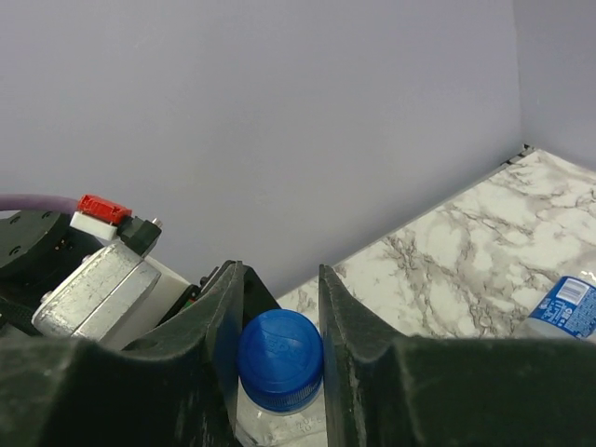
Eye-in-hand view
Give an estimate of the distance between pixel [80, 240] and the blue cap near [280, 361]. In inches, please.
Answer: 6.2
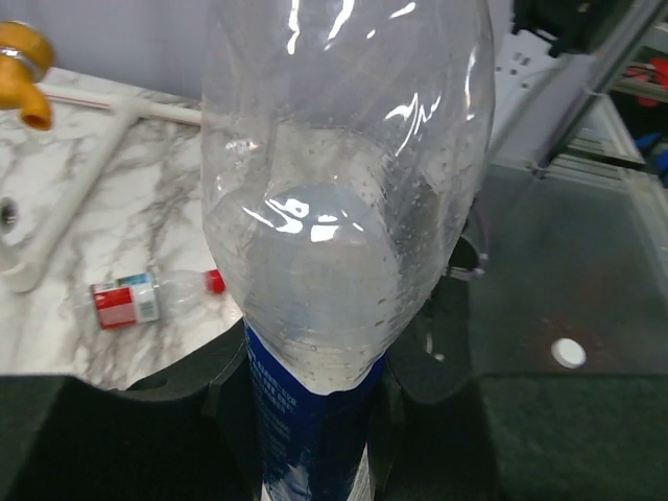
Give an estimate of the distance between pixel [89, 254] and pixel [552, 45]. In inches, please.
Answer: 23.7
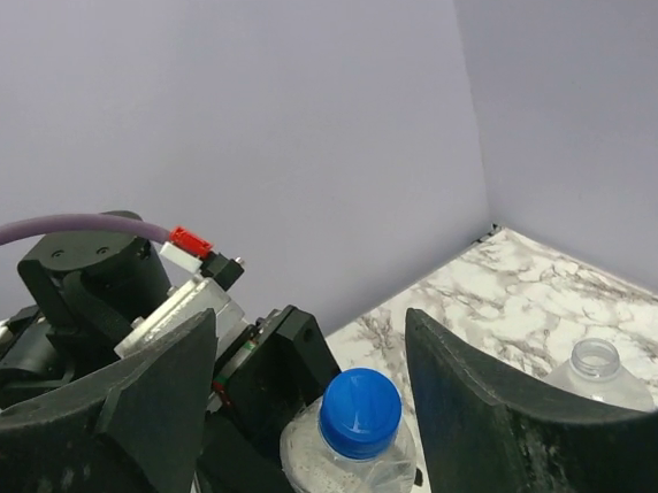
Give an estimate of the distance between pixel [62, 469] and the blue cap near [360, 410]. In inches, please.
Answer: 4.4
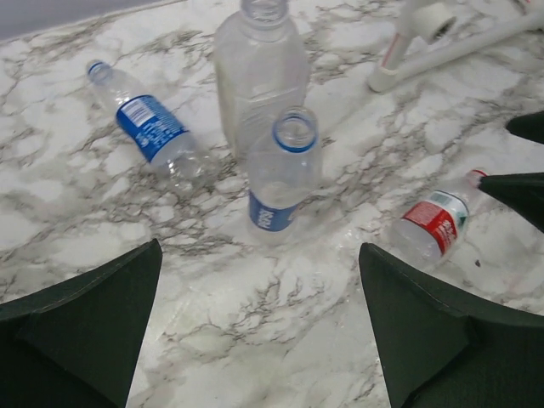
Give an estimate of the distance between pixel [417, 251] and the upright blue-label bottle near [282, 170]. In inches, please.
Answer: 10.5
